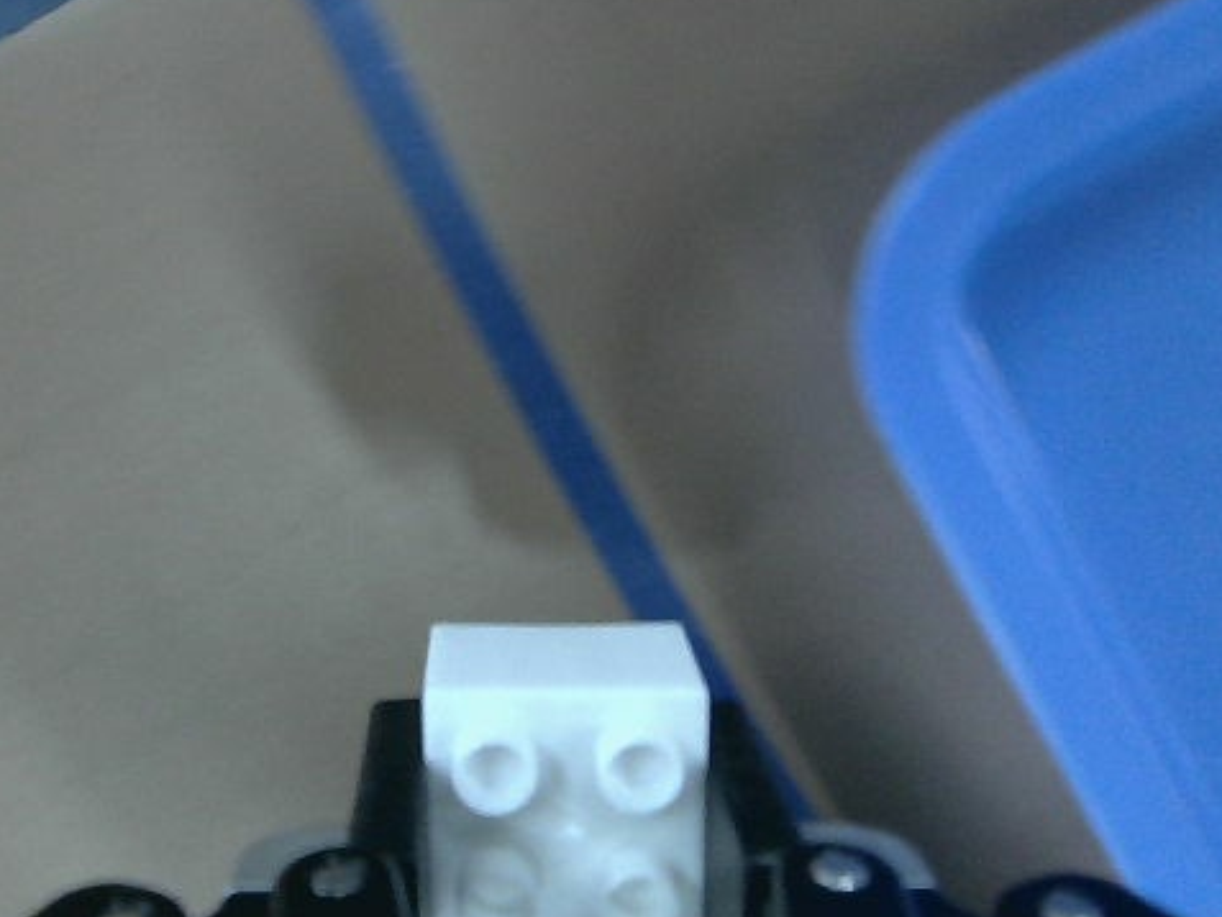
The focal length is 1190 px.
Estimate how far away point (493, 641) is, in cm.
15.0
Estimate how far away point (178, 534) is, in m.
0.210
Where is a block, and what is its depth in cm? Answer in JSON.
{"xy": [562, 728], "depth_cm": 13.5}
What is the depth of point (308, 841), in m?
0.139
